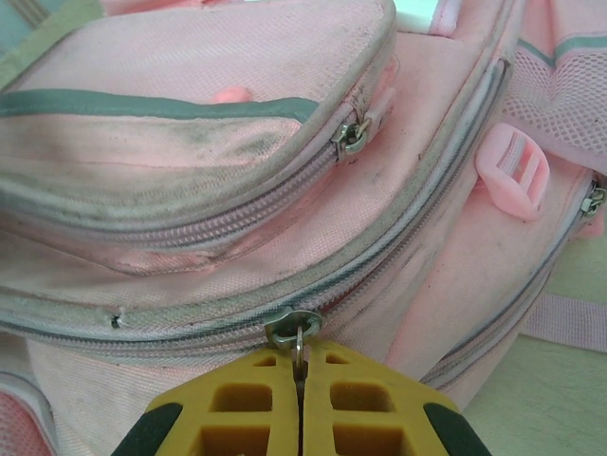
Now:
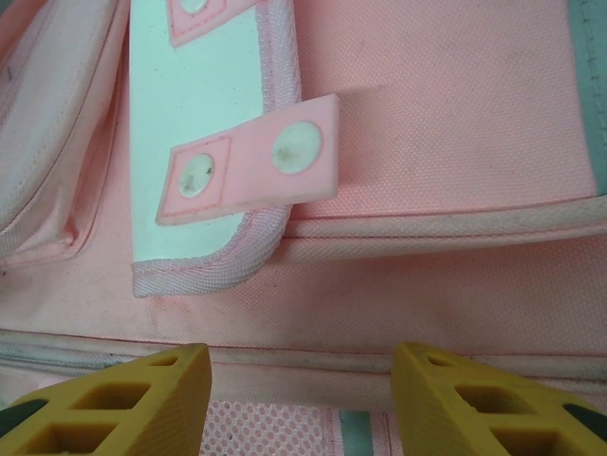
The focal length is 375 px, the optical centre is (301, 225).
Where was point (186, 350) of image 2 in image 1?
on the gripper
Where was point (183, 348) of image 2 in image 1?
on the gripper
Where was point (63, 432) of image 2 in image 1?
on the gripper
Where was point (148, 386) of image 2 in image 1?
on the gripper
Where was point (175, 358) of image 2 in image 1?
on the gripper
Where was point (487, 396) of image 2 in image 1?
on the gripper
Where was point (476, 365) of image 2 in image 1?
on the gripper
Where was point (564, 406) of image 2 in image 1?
on the gripper
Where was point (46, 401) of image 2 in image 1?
on the gripper
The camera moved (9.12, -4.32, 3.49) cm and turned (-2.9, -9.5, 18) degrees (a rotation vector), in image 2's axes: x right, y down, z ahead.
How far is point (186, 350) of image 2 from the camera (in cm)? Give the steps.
In image 1: it moves with the camera, so can't triangulate
Depth by eye ≈ 8.5 cm
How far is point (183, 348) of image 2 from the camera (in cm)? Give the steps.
In image 1: it moves with the camera, so can't triangulate
Depth by eye ≈ 8.7 cm
